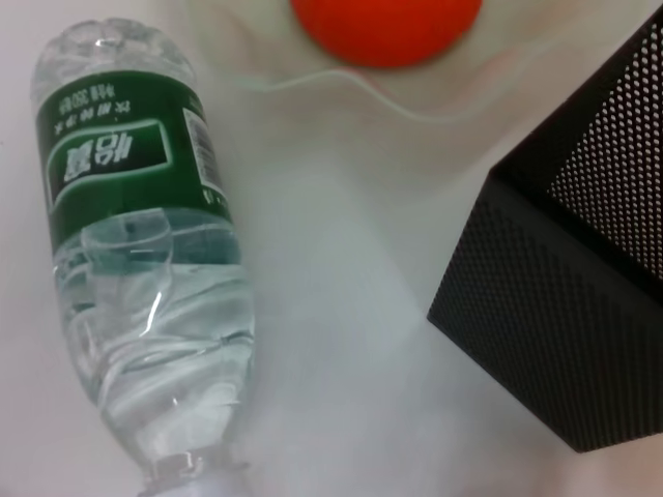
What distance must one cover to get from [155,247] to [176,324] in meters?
0.03

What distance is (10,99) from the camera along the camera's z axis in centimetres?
28.1

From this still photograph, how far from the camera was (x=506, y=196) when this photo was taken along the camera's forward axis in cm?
13.7

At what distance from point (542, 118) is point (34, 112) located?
0.20 meters

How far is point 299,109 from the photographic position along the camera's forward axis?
27.7 cm

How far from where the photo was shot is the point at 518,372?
0.21 meters

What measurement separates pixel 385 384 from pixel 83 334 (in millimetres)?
105

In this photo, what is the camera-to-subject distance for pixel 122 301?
7.26 inches

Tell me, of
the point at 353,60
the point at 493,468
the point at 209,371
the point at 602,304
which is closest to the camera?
the point at 602,304

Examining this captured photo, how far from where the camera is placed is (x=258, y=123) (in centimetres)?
27.4

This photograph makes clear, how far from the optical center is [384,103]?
0.908ft

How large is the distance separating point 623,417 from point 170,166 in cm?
15.4

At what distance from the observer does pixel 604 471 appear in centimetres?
21.7

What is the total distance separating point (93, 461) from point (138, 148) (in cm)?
11.0

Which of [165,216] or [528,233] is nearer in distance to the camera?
[528,233]

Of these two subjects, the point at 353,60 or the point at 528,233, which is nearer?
the point at 528,233

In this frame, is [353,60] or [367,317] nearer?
[367,317]

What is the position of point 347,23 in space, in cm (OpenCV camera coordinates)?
(0.4, -9.2, 25.5)

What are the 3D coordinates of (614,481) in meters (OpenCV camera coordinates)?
(0.094, 0.079, 0.215)

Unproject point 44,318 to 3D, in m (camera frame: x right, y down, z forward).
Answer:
(-0.112, 0.026, 0.242)

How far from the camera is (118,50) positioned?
217mm

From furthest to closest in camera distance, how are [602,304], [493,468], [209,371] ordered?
[493,468]
[209,371]
[602,304]

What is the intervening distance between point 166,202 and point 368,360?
0.306ft
